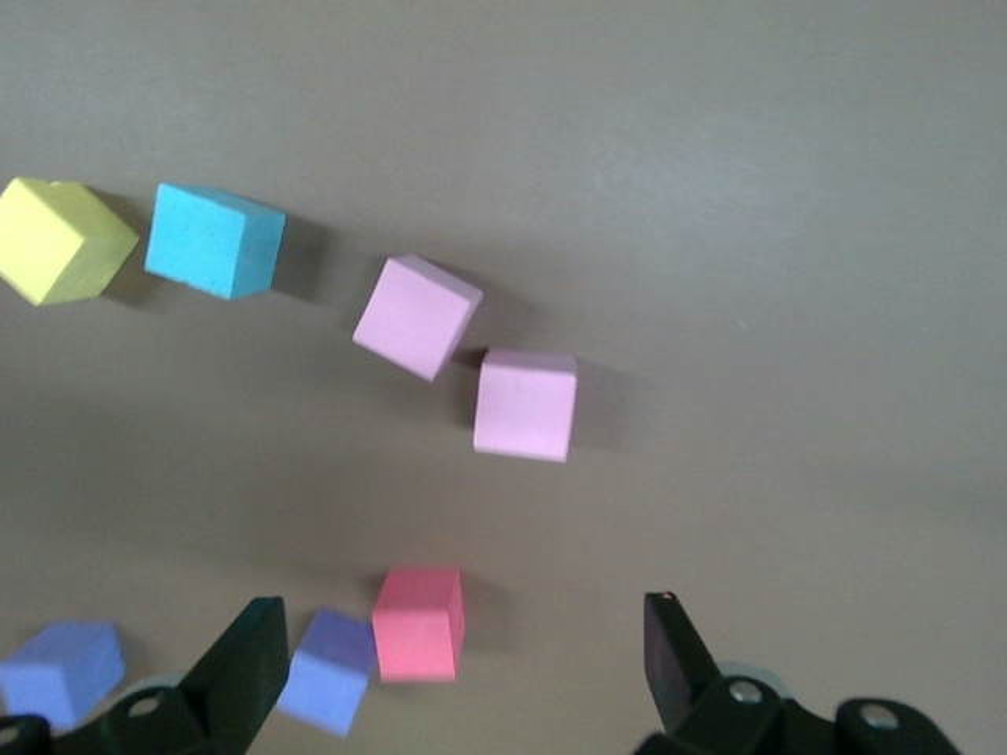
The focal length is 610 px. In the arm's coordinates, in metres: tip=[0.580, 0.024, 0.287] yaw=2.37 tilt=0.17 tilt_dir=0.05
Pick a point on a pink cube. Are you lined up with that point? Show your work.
Pink cube: at (526, 400)
Spot straight below the gripper: (530, 382)
Offset right in the image: about -0.003 m
Offset up in the image: about -0.013 m
Image right, in the arm's axes = (cos(yaw), sin(yaw)) = (cos(2.37), sin(2.37)) = (-0.717, 0.697)
Image up, in the arm's axes = (-sin(yaw), cos(yaw)) = (-0.697, -0.717)
Move = offset right * image right + offset up * image up = -0.003 * (-0.717, 0.697) + (-0.013) * (-0.697, -0.717) = (0.011, 0.007) m
New position = tip + move = (0.580, 0.024) + (0.011, 0.007) = (0.591, 0.031) m
Length of the move = sqrt(0.011^2 + 0.007^2) = 0.013 m
Lined up (within 0.02 m)? 0.013 < 0.02, so yes
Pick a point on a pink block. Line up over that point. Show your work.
Pink block: at (417, 313)
Spot straight below the gripper: (530, 382)
Offset right in the image: about -0.071 m
Offset up in the image: about 0.046 m
Image right, in the arm's axes = (cos(yaw), sin(yaw)) = (cos(2.37), sin(2.37)) = (-0.717, 0.697)
Image up, in the arm's axes = (-sin(yaw), cos(yaw)) = (-0.697, -0.717)
Move = offset right * image right + offset up * image up = -0.071 * (-0.717, 0.697) + 0.046 * (-0.697, -0.717) = (0.019, -0.082) m
New position = tip + move = (0.580, 0.024) + (0.019, -0.082) = (0.599, -0.058) m
Length of the move = sqrt(0.019^2 + (-0.082)^2) = 0.084 m
Lined up before moving (within 0.02 m)? 0.084 >= 0.02, so no
